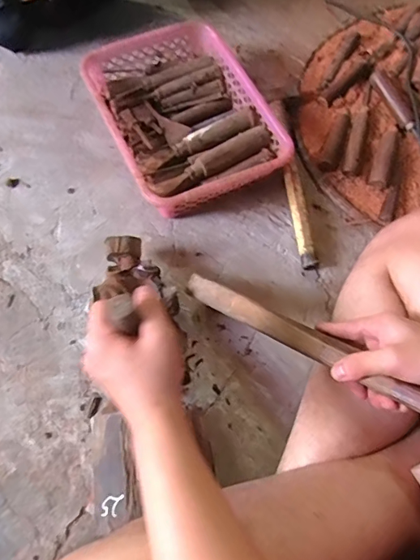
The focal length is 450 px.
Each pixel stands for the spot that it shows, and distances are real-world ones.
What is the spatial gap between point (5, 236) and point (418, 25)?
0.755m

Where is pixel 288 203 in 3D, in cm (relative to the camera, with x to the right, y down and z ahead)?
(12.0, -11.8, 69.1)

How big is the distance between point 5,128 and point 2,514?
560 mm

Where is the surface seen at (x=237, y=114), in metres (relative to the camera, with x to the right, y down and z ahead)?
(0.042, -0.247, 0.674)

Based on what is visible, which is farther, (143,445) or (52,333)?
(52,333)

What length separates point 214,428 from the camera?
57.3 centimetres

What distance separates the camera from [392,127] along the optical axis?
2.349ft

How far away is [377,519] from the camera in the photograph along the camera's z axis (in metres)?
0.413

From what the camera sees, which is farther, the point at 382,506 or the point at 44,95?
the point at 44,95

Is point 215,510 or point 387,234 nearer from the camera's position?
point 215,510

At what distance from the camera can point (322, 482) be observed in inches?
17.19

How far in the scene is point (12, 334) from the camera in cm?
62.2

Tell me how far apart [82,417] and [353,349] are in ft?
1.164

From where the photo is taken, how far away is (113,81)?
2.319 ft

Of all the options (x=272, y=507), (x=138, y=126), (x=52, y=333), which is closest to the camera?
(x=272, y=507)

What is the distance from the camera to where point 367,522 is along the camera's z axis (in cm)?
40.7

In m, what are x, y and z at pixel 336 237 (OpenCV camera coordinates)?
(0.192, -0.064, 0.680)

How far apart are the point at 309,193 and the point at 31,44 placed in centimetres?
56.8

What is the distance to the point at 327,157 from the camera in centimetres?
70.5

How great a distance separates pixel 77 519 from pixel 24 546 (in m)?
0.065

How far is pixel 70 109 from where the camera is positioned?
0.735 metres

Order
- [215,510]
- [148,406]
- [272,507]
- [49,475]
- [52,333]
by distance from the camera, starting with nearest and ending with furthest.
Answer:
[215,510] → [148,406] → [272,507] → [49,475] → [52,333]

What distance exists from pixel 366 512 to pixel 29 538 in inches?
15.34
